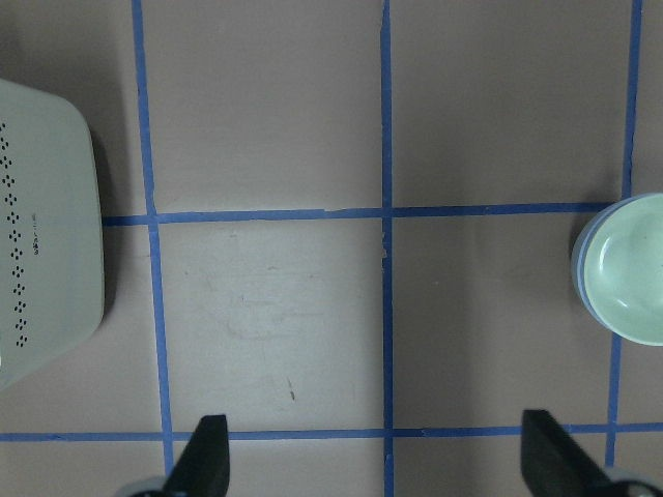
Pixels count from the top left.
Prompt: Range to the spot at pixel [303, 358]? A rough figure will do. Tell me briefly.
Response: Roughly 516 millimeters.

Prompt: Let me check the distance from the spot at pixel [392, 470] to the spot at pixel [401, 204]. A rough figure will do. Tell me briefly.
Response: roughly 292 millimeters

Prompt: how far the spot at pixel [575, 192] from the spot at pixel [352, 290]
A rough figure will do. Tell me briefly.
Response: Roughly 245 millimeters.

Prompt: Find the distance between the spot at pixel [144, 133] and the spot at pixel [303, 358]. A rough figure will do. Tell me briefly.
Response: Approximately 280 millimeters.

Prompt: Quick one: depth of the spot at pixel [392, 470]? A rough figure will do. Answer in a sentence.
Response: I'd estimate 532 millimeters.

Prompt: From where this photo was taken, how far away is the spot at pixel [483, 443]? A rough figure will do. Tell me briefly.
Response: About 533 millimeters from the camera.

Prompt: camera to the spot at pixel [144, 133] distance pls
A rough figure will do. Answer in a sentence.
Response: It's 476 millimeters away.

